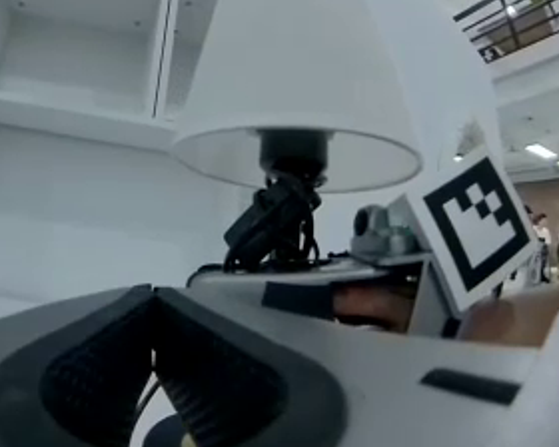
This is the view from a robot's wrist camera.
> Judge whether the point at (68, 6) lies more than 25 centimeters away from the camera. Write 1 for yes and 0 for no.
1
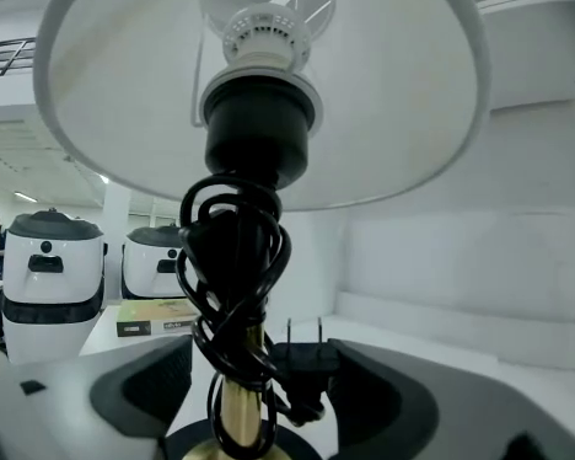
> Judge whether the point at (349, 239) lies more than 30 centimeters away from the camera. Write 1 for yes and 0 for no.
1
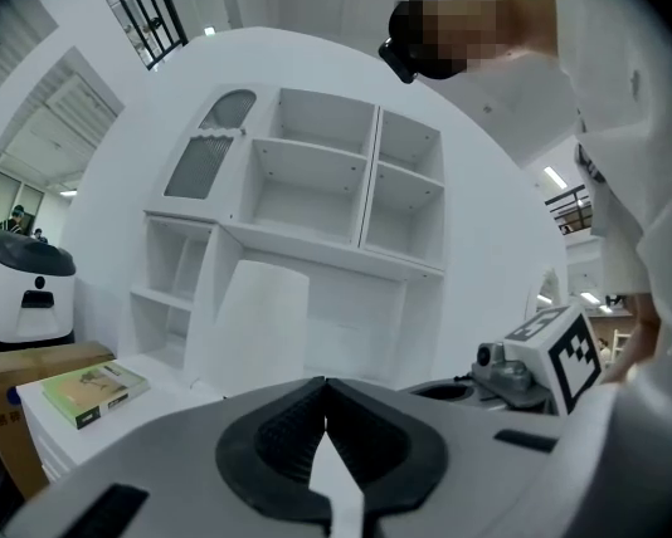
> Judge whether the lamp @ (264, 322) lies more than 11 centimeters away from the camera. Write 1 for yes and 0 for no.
1
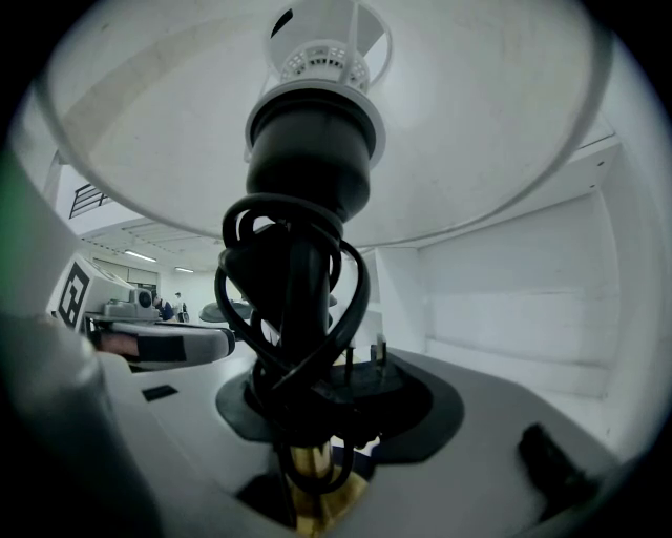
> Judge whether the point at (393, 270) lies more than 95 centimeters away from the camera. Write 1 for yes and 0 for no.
0
